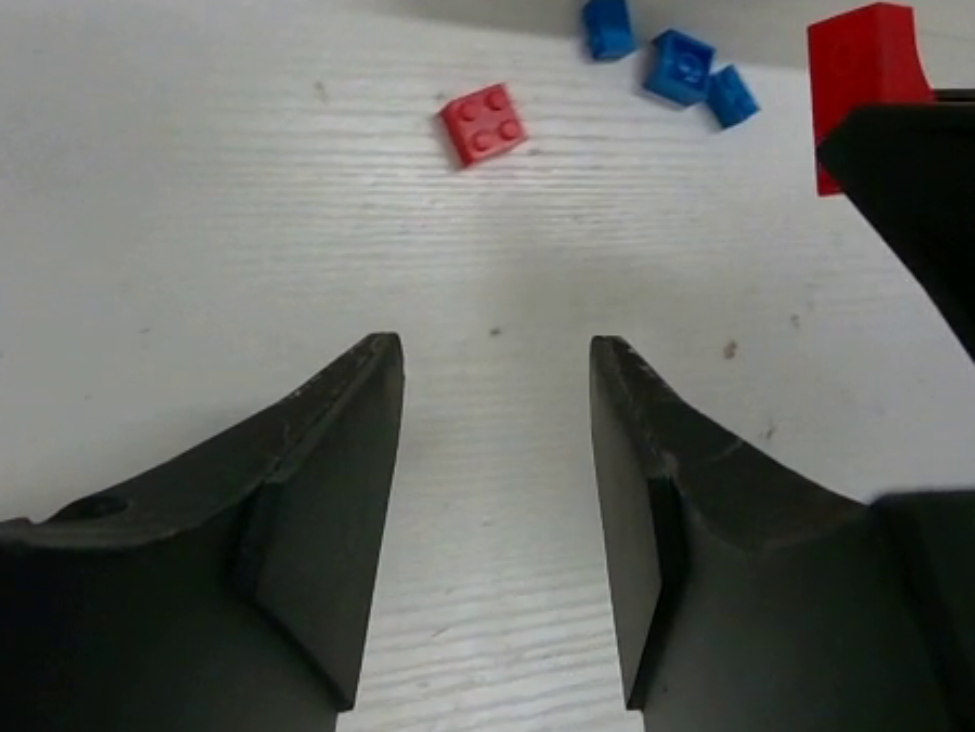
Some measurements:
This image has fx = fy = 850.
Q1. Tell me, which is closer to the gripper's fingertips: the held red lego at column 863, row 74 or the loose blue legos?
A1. The held red lego.

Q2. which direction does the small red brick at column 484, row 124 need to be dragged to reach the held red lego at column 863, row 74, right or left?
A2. Right.

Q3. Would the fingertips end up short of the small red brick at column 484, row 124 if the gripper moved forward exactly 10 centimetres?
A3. No.

